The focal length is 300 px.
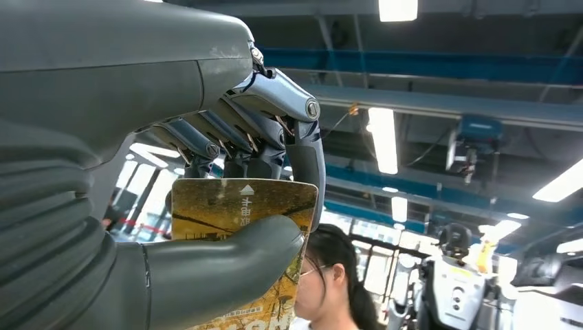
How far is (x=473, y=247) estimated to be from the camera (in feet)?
5.583

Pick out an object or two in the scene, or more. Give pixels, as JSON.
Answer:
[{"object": "yellow-brown card", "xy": [236, 213]}]
